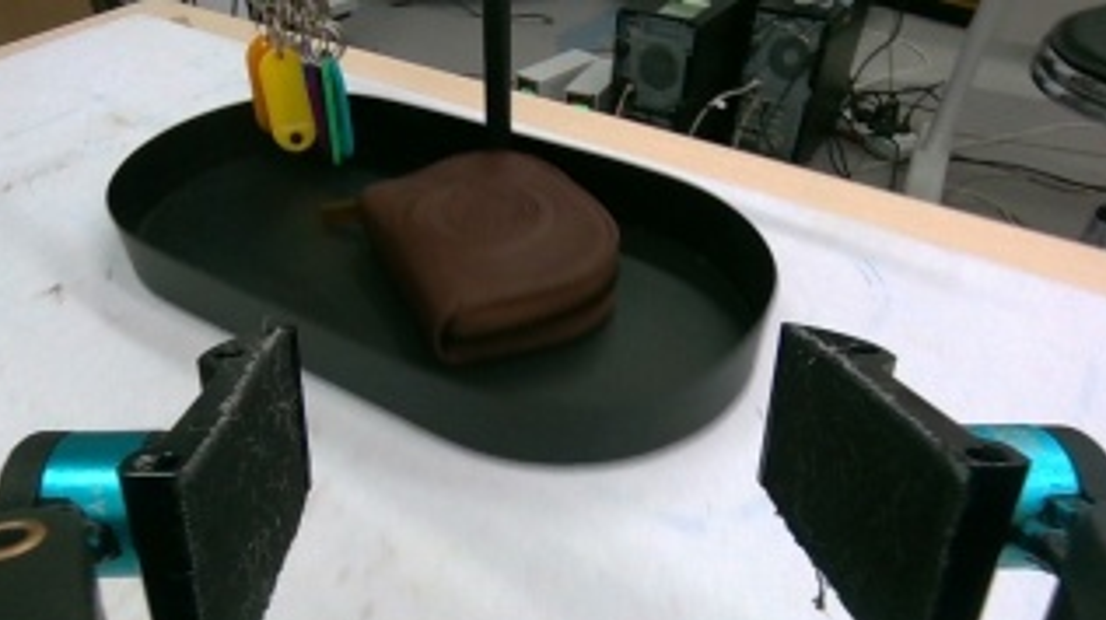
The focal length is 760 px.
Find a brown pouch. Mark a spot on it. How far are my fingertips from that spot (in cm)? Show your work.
Where the fingertips would meet: pixel (535, 463), depth: about 11.2 cm
Brown pouch: pixel (495, 236), depth: about 28.8 cm
Ahead = object depth - fingertip depth = 28.8 - 11.2 = 17.6 cm
Right of the fingertips: about -0.1 cm
Down from the fingertips: about -7.6 cm
Total distance = sqrt(ahead^2 + right^2 + down^2) = sqrt(17.6^2 + (-0.1)^2 + (-7.6)^2) = 19.2 cm
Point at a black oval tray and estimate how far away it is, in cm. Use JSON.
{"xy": [215, 201], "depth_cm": 37.6}
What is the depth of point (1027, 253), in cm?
33.4
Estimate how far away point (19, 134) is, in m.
0.448
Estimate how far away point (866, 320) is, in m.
0.294
